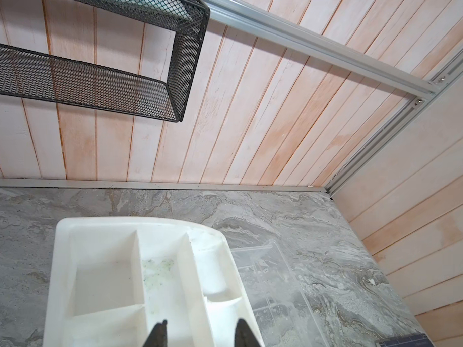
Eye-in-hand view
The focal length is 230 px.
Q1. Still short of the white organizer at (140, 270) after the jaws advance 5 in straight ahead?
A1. no

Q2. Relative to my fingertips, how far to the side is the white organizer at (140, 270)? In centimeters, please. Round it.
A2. left by 5

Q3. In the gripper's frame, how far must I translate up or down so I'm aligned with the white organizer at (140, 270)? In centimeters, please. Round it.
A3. down by 4

